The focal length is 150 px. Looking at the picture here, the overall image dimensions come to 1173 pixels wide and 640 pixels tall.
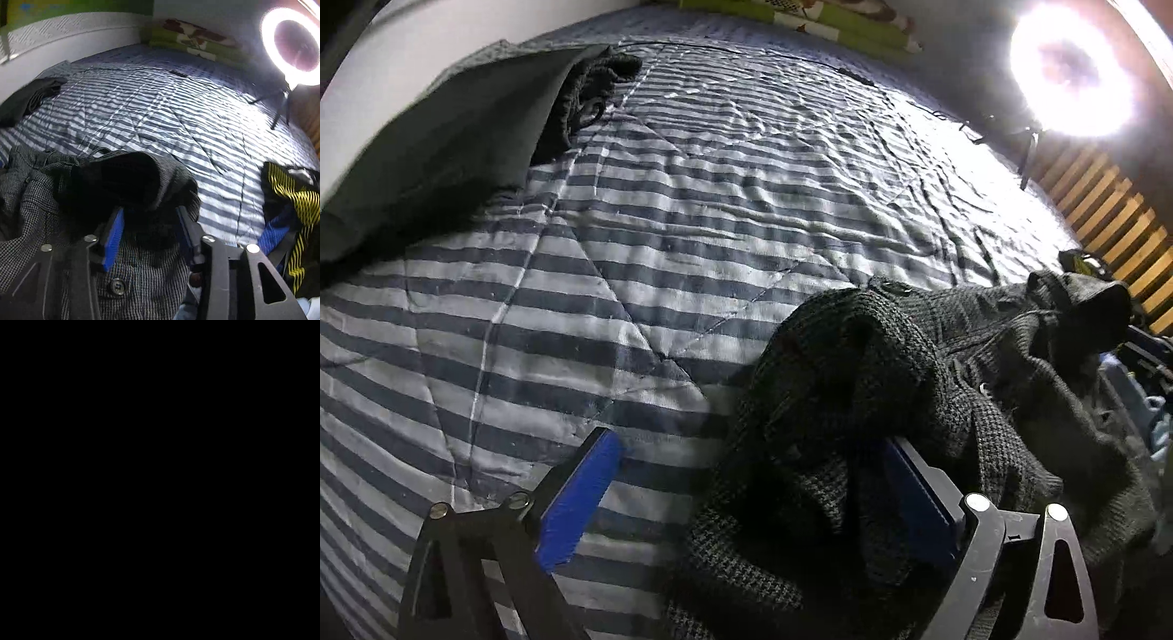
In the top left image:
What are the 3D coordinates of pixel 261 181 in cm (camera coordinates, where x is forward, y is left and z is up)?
(23.9, -19.1, -3.6)

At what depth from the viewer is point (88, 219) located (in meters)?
0.156

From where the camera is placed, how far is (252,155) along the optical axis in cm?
28.2

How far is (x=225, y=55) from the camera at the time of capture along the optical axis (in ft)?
2.823

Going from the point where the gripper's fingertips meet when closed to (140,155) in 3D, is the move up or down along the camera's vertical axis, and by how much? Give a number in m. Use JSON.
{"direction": "up", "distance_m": 0.050}

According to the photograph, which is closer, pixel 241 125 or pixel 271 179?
pixel 271 179

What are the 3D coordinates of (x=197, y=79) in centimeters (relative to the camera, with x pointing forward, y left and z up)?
(51.8, -14.5, 30.7)

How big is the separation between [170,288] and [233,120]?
379 millimetres

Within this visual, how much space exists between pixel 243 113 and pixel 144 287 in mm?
472

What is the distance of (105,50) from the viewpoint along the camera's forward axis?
0.939 m

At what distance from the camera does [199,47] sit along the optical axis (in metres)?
0.908

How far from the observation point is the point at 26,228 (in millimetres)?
101

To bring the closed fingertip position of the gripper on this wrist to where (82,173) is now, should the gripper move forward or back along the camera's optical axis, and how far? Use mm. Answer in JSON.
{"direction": "forward", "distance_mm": 30}

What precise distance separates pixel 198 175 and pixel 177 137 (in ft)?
0.283

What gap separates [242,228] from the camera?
0.600 feet

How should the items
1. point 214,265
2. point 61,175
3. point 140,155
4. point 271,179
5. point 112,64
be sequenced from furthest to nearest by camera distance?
point 112,64 → point 271,179 → point 61,175 → point 140,155 → point 214,265

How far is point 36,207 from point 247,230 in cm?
27.8

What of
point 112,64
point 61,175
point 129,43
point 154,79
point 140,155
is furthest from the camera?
point 129,43

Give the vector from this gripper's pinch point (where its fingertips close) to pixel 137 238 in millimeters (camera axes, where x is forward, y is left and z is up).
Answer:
(23, 15, -39)

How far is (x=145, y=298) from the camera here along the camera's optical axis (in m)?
0.103

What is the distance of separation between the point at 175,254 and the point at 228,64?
47.63 inches

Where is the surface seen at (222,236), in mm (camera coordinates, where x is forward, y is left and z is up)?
(174, -86, -101)

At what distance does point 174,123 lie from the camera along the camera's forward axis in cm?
31.2

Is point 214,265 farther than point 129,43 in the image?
No

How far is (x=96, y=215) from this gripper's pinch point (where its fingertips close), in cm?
7.1

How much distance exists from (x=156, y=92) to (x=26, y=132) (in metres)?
0.372

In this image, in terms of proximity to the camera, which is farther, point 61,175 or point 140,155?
point 61,175
